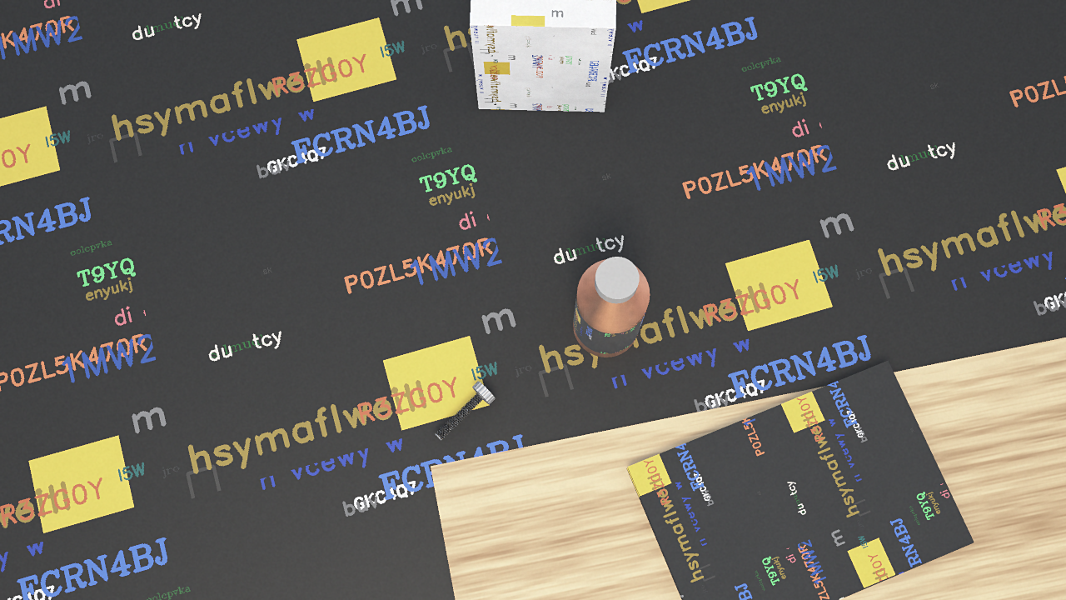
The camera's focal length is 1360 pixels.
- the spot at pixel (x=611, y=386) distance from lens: 1063 mm.
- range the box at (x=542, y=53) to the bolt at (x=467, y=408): 275 mm.
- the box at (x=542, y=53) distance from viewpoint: 1005 mm.
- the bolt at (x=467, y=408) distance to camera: 1047 mm.
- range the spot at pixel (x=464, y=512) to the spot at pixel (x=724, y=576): 202 mm.
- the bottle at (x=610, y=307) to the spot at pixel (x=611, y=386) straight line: 132 mm.
